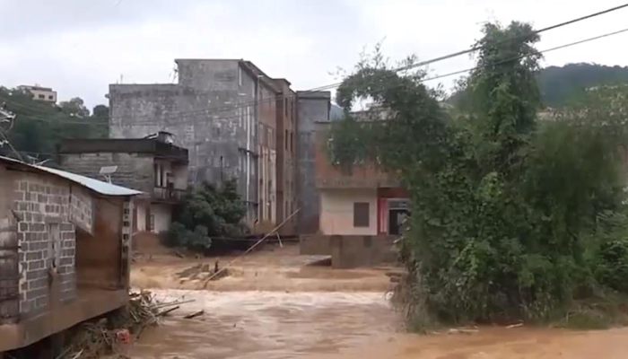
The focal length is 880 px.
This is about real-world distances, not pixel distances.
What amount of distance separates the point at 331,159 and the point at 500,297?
183 inches

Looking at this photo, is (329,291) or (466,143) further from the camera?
(329,291)

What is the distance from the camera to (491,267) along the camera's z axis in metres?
17.9

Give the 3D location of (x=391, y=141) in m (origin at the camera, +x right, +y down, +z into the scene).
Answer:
(1.68, -0.83, 19.14)

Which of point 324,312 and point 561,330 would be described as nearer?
point 561,330

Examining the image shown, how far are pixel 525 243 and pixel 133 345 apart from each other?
8233mm

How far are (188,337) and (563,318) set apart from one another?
7.74 metres

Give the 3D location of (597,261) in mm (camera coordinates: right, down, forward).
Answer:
(6333, 1837, 19750)

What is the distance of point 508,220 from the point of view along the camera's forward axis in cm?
1830

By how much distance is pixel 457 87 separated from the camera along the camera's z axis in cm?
2002

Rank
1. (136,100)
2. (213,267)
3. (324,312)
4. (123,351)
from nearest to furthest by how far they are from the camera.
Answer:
(123,351), (324,312), (213,267), (136,100)

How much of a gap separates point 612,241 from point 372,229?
736 inches

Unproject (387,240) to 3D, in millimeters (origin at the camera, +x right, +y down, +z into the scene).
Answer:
(2780, 2302, 33562)

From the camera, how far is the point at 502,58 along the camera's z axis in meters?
18.8

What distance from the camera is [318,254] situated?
3394cm

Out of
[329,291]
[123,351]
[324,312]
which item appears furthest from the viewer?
[329,291]

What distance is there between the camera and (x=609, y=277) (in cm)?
1966

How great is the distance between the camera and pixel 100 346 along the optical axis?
15539 millimetres

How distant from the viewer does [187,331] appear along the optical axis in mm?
19328

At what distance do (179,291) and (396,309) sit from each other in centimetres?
1032

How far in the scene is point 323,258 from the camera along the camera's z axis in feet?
121

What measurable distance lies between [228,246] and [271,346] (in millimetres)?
25023

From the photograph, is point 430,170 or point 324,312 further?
point 324,312
